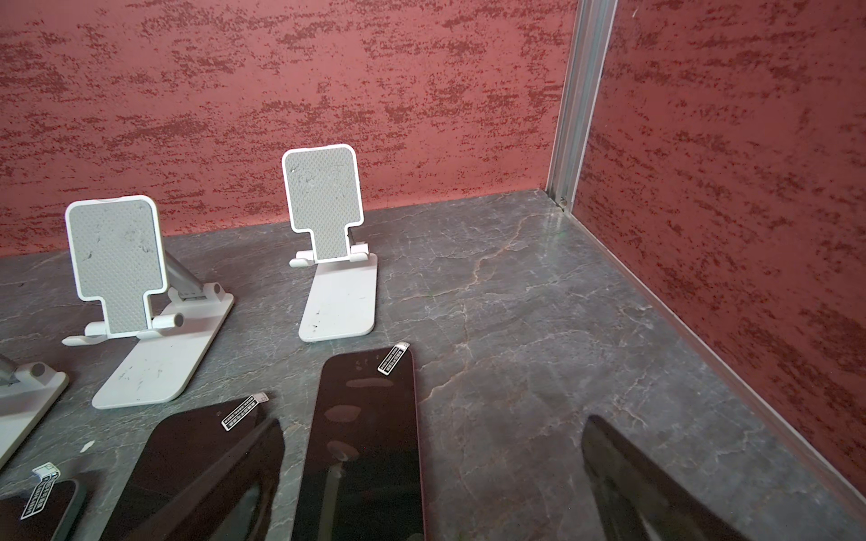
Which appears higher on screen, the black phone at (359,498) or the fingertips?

the fingertips

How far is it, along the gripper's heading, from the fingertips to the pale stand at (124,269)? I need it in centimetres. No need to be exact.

14

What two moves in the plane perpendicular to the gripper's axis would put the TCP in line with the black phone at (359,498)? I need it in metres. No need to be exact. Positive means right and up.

(-0.04, -0.10)

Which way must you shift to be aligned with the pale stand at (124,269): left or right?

left

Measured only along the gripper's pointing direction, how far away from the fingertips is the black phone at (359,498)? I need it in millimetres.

34

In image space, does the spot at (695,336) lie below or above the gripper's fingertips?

above

